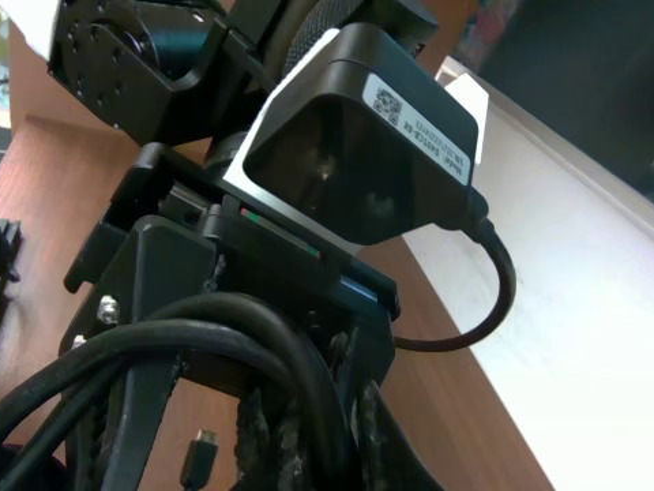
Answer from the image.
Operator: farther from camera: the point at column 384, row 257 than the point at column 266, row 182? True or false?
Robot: true
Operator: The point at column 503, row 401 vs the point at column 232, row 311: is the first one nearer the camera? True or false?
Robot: false
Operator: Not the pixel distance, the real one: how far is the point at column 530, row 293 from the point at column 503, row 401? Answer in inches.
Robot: 7.6 inches
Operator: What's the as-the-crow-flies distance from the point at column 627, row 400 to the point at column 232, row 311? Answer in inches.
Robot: 26.4 inches
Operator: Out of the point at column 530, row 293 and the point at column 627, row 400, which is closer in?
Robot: the point at column 627, row 400
